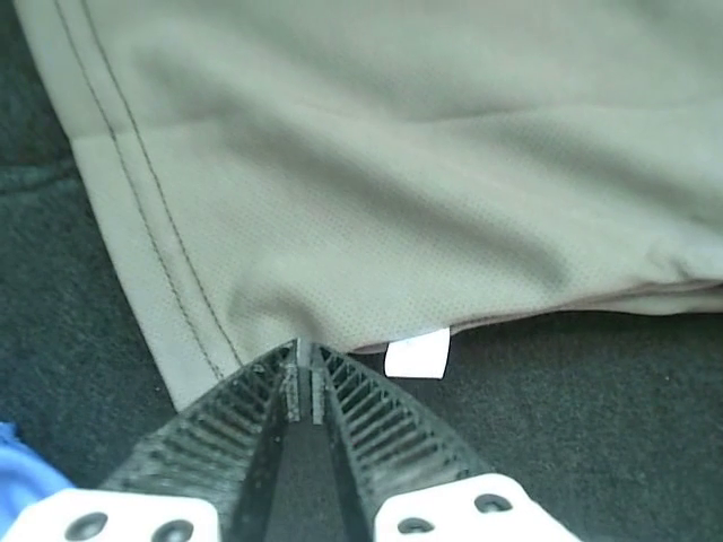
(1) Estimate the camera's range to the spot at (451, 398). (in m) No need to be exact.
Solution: 0.18 meters
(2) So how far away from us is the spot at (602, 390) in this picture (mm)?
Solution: 175 millimeters
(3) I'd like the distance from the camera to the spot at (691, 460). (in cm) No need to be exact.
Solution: 17 centimeters
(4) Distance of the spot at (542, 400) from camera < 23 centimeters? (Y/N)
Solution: Y
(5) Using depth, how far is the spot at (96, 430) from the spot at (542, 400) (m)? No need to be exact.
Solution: 0.15 meters
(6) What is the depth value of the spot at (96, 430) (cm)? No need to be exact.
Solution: 18 centimeters
